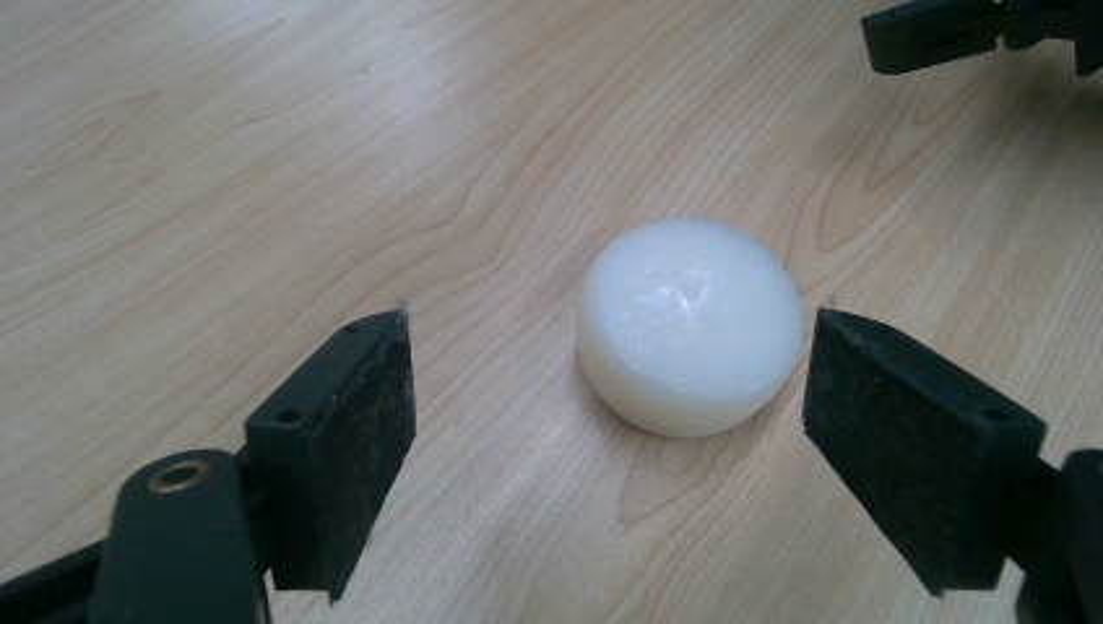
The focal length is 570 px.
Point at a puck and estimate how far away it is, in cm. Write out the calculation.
Position in the image: (690, 321)
Endpoints: (578, 328), (802, 328)
Size in pixels = 802 − 578 = 224 px
Actual size ≈ 6.3 cm
Distance from the camera = focal length × actual size ÷ size in pixels = 570 × 6.3 ÷ 224 = 16.0 cm
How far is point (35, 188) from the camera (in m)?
0.231
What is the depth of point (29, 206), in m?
0.226
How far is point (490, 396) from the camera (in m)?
0.185
